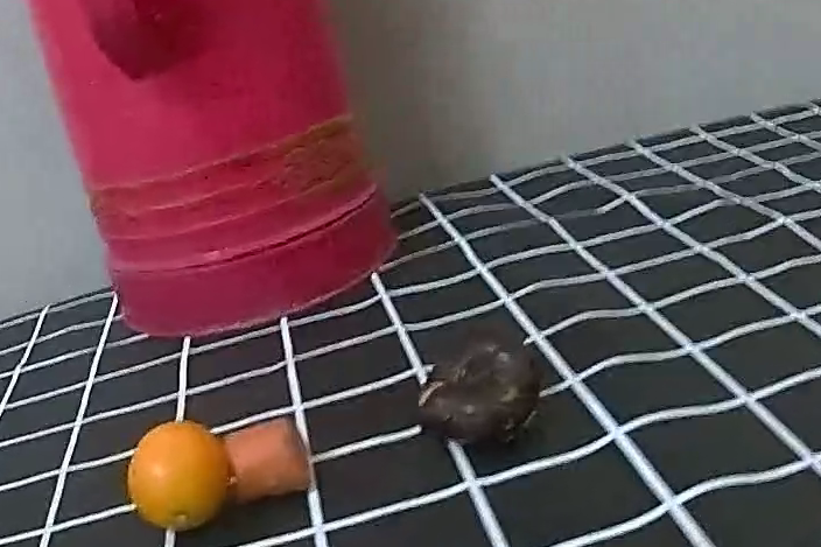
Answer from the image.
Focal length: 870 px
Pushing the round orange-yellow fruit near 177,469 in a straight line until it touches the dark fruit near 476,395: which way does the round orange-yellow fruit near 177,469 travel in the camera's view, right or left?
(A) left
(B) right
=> B
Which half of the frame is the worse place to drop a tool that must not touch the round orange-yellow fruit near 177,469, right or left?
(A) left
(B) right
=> A
